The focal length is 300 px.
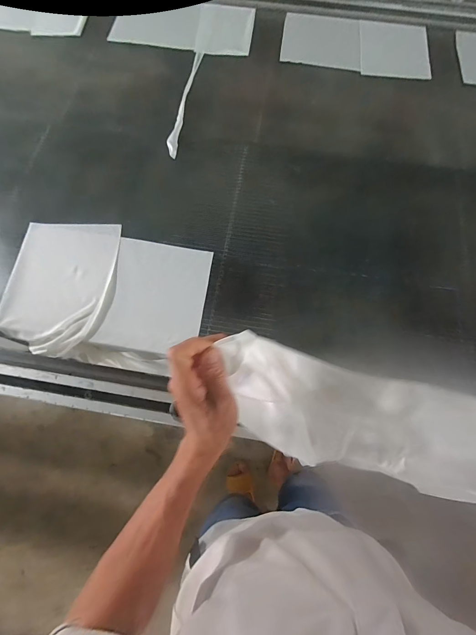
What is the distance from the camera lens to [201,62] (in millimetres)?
825

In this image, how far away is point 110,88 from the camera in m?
0.799

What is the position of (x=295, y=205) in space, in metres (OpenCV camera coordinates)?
(0.129, -0.252, 0.670)

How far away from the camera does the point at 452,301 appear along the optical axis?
604 millimetres

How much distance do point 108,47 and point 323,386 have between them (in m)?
1.097

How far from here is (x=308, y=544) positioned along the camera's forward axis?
1.022ft

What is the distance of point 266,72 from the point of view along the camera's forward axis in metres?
0.808

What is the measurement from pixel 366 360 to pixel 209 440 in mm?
393

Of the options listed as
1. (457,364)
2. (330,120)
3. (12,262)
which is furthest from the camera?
(330,120)

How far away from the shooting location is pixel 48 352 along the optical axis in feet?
1.875

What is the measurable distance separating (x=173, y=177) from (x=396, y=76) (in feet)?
2.227

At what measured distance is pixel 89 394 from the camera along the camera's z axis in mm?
532

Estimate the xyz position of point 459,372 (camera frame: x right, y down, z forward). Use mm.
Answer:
(412, 101, 555)

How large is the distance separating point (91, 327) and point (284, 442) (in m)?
0.418

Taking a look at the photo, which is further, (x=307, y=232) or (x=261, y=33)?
(x=261, y=33)

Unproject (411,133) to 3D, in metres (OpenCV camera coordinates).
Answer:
(0.451, -0.479, 0.778)

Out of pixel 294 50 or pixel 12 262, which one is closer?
pixel 12 262

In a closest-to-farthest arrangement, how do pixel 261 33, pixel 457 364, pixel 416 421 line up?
pixel 416 421, pixel 457 364, pixel 261 33

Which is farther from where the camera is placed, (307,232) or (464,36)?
(464,36)

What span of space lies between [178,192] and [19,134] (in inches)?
17.66

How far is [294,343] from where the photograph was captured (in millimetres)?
584

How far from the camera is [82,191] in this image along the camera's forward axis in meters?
0.684

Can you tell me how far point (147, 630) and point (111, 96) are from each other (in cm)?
104.6
